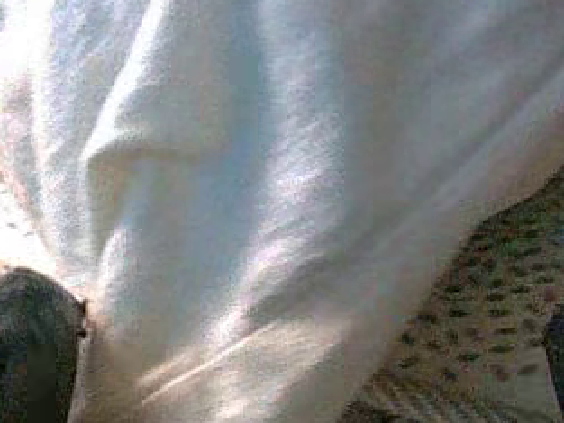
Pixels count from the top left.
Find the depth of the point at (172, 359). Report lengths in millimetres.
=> 102 mm, roughly.
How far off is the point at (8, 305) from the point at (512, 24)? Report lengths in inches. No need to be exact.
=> I get 3 in.
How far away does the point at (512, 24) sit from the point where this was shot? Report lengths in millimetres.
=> Its depth is about 97 mm.
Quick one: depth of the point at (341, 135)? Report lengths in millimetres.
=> It's 88 mm away.
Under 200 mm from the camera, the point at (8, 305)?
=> Yep.
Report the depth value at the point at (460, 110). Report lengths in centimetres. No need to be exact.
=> It's about 10 cm away.
